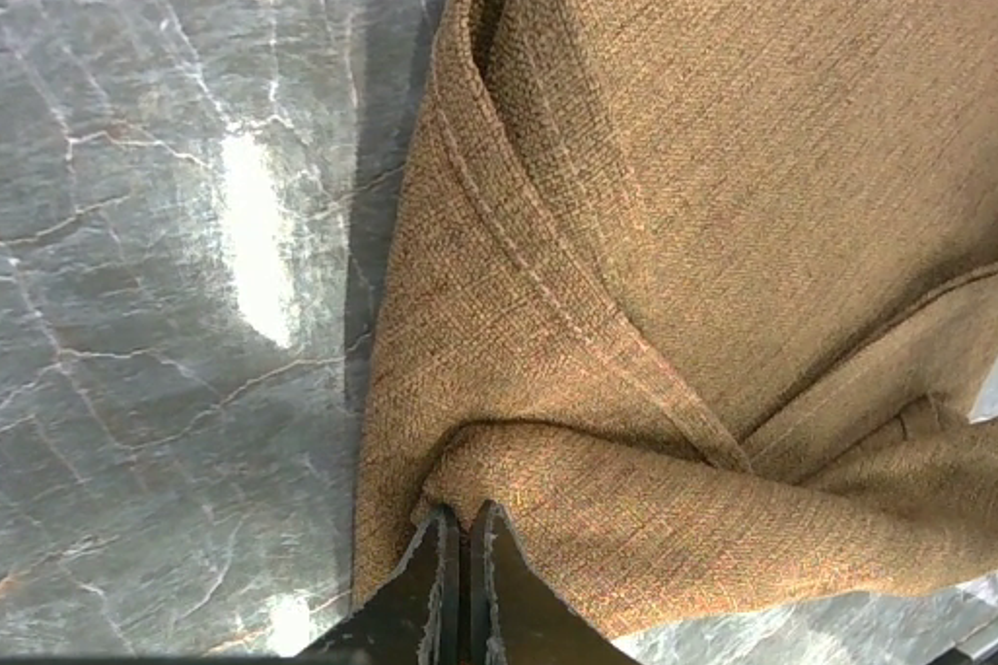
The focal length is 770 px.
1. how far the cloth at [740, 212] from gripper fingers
Around 0.093 meters to the cloth at [740, 212].
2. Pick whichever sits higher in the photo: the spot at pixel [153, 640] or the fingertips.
In the photo, the fingertips appear higher than the spot at pixel [153, 640].
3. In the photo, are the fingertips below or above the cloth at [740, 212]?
The fingertips appear below the cloth at [740, 212] in the photo.
